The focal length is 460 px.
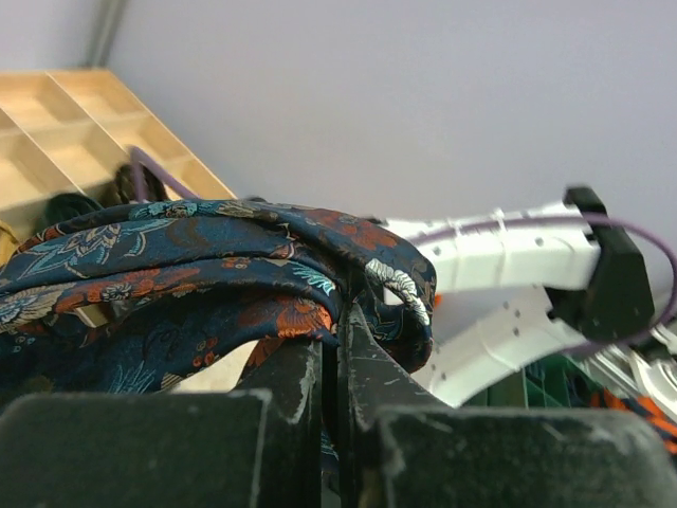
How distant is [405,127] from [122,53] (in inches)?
21.33

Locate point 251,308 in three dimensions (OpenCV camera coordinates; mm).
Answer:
(-21, 13, 112)

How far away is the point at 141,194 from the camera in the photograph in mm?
596

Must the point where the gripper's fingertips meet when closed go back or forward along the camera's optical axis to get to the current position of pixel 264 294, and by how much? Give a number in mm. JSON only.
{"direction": "back", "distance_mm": 36}

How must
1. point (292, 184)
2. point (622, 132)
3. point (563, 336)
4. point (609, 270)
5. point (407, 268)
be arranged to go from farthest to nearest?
point (292, 184) > point (622, 132) > point (563, 336) > point (609, 270) > point (407, 268)

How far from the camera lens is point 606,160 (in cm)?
68.3

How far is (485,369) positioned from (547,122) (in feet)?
1.367

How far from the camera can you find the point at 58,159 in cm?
64.9

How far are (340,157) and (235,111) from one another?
20.8 centimetres

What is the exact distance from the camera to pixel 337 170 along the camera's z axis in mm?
815

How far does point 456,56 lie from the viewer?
2.228ft

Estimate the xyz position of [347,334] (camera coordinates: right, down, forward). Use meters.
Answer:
(0.002, 0.019, 0.107)

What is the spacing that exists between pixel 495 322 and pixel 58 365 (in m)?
0.416

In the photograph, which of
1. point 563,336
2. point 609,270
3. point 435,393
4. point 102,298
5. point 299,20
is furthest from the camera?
point 299,20

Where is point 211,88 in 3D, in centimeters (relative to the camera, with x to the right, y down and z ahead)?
(-22.8, -29.6, 81.2)

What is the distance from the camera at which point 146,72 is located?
2.741 feet

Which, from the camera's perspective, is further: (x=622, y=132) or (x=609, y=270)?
(x=622, y=132)

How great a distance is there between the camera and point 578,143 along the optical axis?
68.4cm

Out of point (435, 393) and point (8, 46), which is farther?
point (8, 46)

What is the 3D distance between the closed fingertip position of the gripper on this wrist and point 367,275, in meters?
0.030

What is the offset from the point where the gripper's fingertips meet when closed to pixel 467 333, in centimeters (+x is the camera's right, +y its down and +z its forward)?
(13.7, 6.4, 33.1)

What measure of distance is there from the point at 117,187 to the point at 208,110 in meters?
0.292

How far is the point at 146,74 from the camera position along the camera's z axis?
83.8 centimetres

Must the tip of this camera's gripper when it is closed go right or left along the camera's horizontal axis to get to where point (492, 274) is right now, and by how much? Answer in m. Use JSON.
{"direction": "right", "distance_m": 0.131}

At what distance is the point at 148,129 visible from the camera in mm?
784

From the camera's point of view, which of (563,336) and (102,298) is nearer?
(102,298)

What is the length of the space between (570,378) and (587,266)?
52.8 centimetres
